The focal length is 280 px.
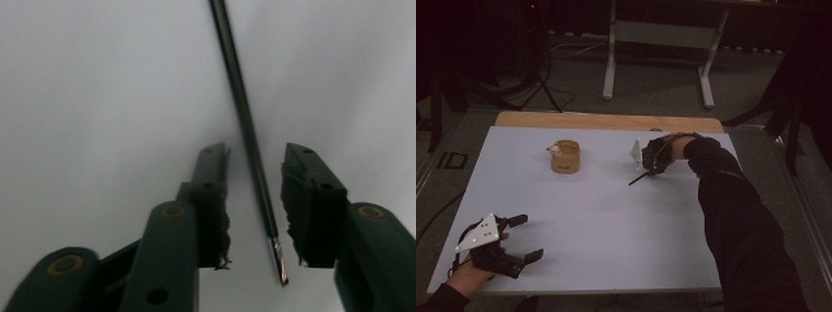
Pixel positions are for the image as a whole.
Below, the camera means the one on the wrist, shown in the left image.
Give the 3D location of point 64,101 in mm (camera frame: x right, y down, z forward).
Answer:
(-54, -20, 110)

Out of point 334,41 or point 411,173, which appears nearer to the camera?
point 334,41

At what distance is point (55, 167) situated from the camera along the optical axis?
11.8 cm

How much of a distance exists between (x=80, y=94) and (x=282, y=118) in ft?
0.27

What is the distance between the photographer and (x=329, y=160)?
0.13 meters

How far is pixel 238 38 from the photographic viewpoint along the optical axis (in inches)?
4.35

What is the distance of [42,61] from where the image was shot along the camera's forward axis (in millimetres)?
105

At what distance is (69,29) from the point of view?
4.06 inches

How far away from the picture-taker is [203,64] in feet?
0.37

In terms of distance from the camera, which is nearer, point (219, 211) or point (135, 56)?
point (219, 211)

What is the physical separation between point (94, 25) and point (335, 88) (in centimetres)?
10.1

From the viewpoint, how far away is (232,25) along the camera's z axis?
0.11 metres

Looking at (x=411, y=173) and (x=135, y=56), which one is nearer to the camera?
(x=135, y=56)

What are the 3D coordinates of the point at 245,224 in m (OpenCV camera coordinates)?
(0.018, 0.033, 0.138)

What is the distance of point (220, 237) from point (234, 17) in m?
0.08

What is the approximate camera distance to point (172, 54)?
0.359 feet

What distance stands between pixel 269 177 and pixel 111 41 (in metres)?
0.09
